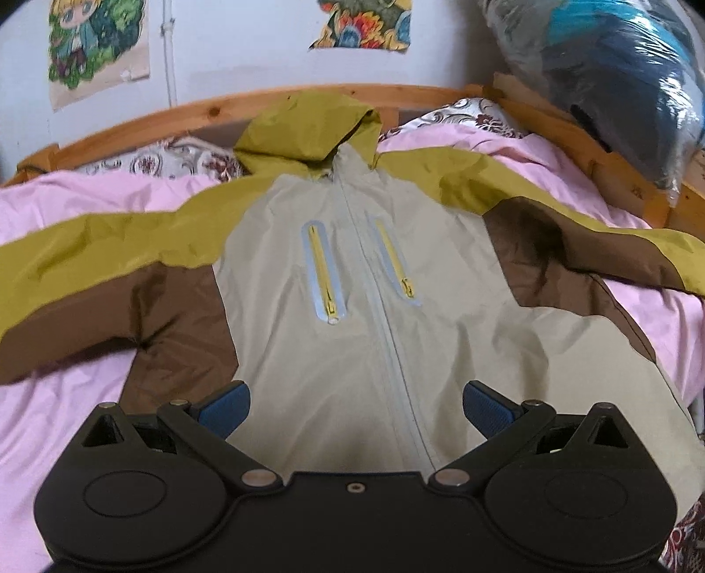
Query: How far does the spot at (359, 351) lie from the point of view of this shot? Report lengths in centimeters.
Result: 31.1 cm
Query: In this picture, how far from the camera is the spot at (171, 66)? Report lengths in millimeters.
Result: 470 mm
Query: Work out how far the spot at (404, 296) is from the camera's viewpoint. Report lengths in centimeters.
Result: 36.6 cm
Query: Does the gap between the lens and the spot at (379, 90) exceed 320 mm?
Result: Yes
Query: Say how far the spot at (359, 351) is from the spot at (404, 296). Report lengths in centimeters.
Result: 9.2 cm
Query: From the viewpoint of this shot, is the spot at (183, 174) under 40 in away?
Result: Yes
